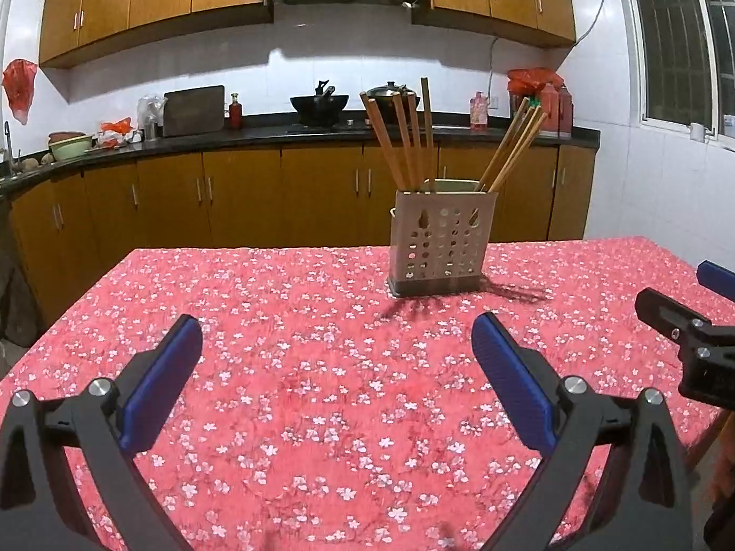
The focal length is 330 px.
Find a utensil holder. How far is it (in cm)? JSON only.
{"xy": [441, 231], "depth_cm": 40.2}
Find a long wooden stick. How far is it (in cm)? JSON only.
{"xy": [503, 152], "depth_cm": 34.8}
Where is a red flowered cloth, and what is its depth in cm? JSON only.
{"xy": [337, 426], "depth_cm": 23.5}
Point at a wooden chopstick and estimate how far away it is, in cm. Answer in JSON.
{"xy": [382, 130], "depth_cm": 33.0}
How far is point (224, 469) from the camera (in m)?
0.186
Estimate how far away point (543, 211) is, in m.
1.704
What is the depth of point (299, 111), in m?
1.677
